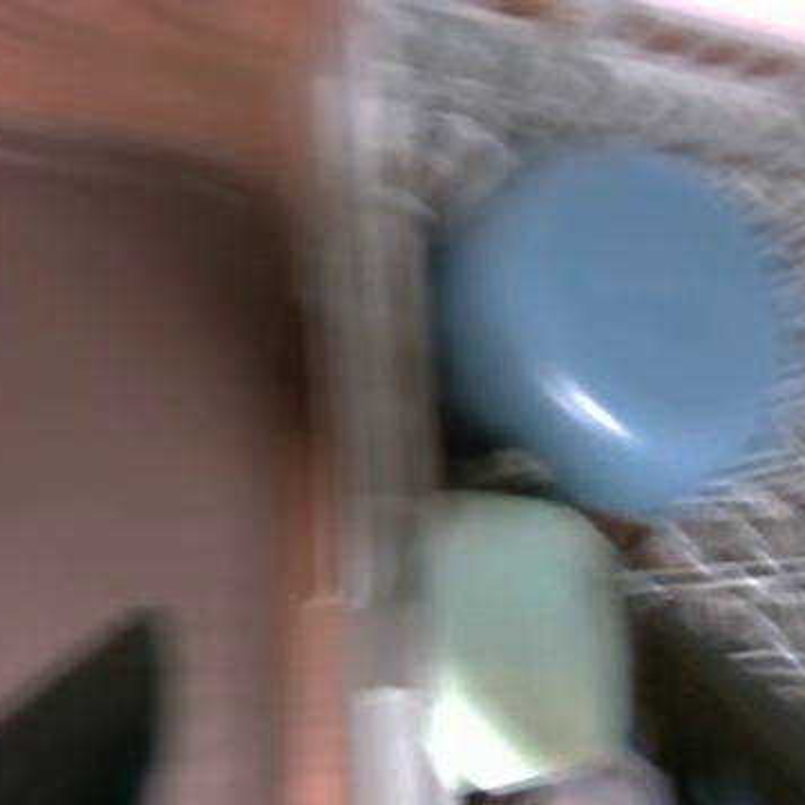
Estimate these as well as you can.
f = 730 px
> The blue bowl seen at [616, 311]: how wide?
~0.169 meters.
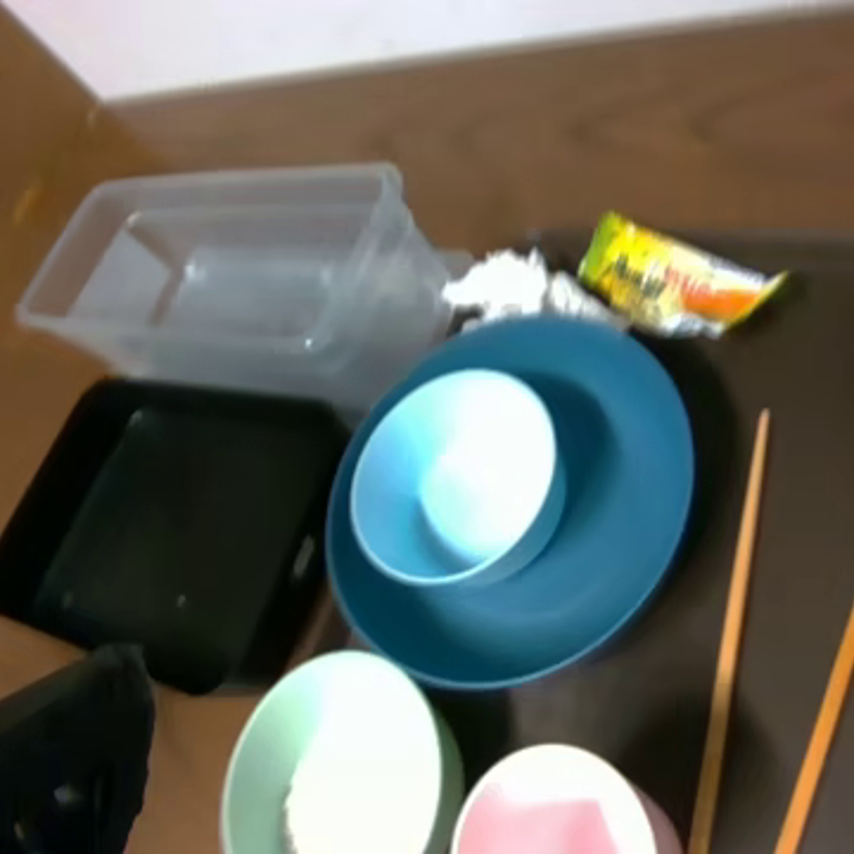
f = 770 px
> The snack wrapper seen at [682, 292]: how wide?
~0.053 meters.
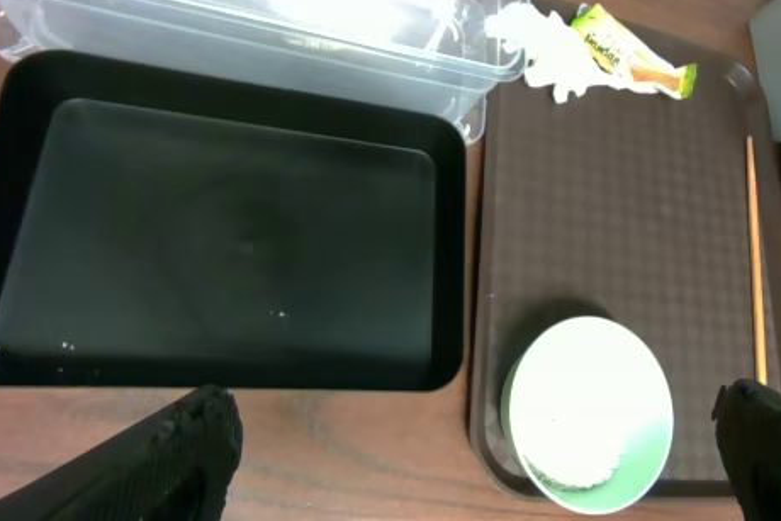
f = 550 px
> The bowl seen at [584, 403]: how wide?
~0.114 meters.
